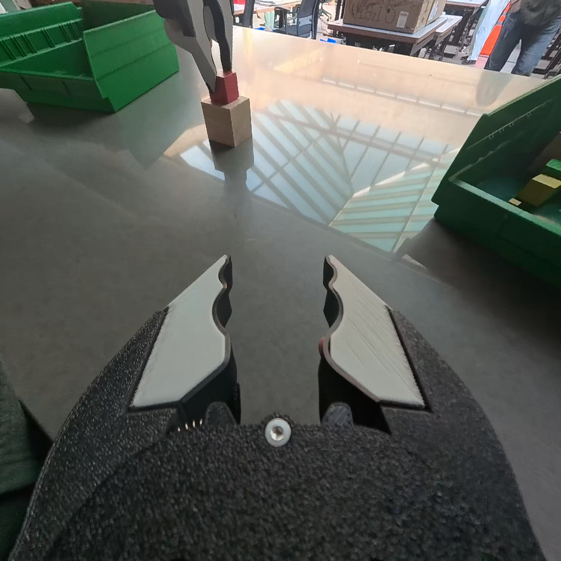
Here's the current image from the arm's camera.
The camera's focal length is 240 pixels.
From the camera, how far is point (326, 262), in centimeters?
approximately 12.9 centimeters
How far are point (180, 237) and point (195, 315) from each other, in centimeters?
approximately 18.7 centimeters
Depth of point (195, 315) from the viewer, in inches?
approximately 3.5 inches
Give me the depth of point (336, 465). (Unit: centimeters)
approximately 4.7 centimeters
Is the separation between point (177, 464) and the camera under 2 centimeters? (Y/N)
N
